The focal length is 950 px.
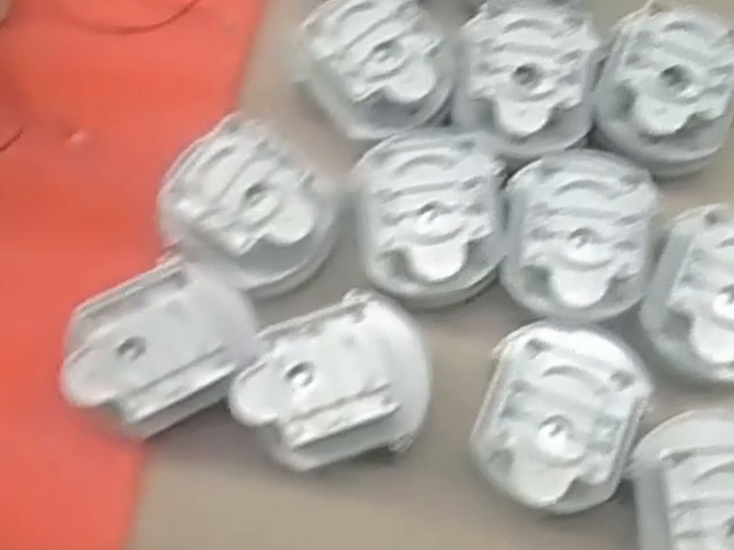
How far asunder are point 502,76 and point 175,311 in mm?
155

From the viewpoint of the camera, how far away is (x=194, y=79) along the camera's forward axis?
1.411 feet

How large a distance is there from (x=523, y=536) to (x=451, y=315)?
0.096 m

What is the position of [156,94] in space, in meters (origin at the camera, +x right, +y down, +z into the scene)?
(-0.091, -0.079, 0.428)

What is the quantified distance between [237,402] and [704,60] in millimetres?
223

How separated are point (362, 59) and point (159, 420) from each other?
161 mm

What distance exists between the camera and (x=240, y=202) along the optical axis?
370 millimetres

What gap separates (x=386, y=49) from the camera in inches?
15.20

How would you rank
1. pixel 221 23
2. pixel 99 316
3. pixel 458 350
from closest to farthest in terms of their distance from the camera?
1. pixel 99 316
2. pixel 458 350
3. pixel 221 23

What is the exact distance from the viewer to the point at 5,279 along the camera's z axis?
0.417 meters

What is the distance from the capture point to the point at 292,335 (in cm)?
35.8

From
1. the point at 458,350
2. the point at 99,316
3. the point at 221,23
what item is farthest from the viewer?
the point at 221,23

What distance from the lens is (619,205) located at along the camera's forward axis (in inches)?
14.07

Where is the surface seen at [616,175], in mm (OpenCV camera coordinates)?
(96, -38, 362)

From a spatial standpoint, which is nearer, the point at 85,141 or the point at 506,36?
the point at 506,36

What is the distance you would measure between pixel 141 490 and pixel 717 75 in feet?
0.924

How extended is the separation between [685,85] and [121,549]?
28.7 centimetres

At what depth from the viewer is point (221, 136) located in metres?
0.381

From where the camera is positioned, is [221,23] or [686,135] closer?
[686,135]

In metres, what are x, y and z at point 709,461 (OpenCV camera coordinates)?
(0.120, 0.066, 0.325)

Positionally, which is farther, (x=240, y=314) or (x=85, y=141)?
(x=85, y=141)

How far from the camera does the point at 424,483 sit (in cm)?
37.6

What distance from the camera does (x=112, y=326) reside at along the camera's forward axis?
1.165 feet
